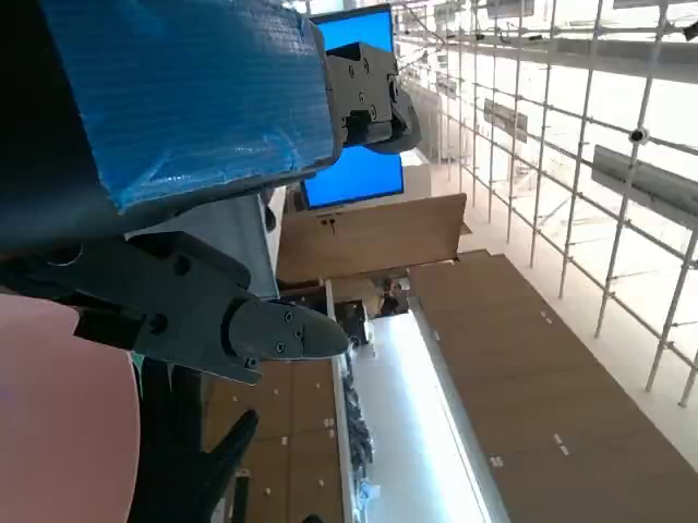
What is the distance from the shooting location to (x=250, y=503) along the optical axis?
76.72 inches

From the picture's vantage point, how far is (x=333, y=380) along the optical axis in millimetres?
2562

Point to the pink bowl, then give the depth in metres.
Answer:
(67, 424), 0.306 metres

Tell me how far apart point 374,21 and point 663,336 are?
2.65 meters

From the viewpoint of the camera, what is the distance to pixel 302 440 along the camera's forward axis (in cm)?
222.5

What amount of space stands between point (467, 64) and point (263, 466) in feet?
14.19

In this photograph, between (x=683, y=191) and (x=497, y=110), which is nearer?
(x=683, y=191)

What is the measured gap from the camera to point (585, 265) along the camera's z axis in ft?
11.25

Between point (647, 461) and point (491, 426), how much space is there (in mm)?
679

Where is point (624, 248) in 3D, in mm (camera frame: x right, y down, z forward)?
(1973, -108, 3021)

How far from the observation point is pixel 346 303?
122.69 inches

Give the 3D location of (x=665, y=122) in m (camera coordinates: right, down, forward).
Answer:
(1.949, -0.868, 2.592)

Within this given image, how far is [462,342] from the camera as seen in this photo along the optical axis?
2.67 meters

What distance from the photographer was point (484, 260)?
343.7cm

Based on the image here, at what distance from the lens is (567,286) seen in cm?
341.7

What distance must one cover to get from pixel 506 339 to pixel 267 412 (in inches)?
59.42

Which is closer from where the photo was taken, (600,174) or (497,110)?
(600,174)

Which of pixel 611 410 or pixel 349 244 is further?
pixel 349 244
